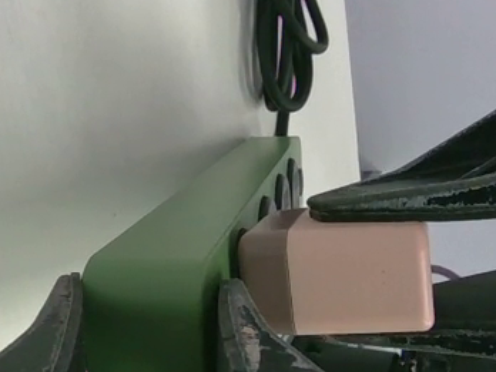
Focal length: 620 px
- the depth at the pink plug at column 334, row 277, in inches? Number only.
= 5.8
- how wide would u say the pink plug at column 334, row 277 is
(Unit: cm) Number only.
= 2.7
